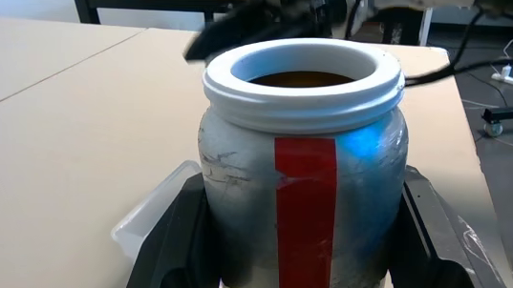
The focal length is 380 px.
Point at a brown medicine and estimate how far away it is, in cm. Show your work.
Pixel: (302, 78)
Edge pixels: (253, 79), (352, 79)
Span in the image = 352 - 253 = 99 px
True span: about 2.6 cm
Distance = focal length * true span / span in the image = 380 * 2.6 / 99 = 10.0 cm
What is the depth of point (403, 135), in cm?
8.5
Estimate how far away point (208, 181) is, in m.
0.088
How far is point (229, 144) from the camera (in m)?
0.078
